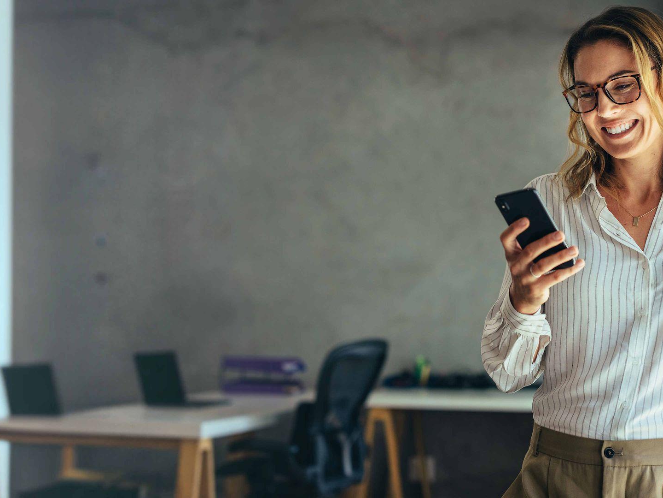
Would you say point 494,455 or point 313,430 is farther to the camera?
point 494,455

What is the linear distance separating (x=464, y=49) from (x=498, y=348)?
4107 mm

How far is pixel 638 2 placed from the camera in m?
4.61

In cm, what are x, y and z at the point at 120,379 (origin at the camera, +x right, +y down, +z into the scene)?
(-145, 89, 549)

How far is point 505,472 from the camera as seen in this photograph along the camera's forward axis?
15.7 ft

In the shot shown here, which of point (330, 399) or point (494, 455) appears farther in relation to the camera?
point (494, 455)

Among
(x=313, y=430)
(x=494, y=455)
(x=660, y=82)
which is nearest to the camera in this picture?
(x=660, y=82)

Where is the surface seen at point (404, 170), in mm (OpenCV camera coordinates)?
(469, -504, 5094)

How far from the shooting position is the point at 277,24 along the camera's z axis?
17.6ft

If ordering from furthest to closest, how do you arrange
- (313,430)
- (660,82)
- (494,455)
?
(494,455) → (313,430) → (660,82)

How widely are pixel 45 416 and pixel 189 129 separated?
2448 mm

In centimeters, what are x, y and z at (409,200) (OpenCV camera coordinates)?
(50, -31, 507)

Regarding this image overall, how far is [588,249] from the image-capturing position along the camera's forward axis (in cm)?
116

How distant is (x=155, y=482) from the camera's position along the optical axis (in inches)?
210

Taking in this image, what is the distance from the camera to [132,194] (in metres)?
5.57

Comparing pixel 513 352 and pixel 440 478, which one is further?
pixel 440 478

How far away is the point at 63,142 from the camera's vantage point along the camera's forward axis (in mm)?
5694

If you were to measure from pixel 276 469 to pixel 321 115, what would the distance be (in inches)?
95.0

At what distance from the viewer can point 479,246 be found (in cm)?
491

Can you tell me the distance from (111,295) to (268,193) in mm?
1321

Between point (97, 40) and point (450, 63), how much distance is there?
8.26 feet

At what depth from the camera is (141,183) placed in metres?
5.56

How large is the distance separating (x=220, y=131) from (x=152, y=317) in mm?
1352
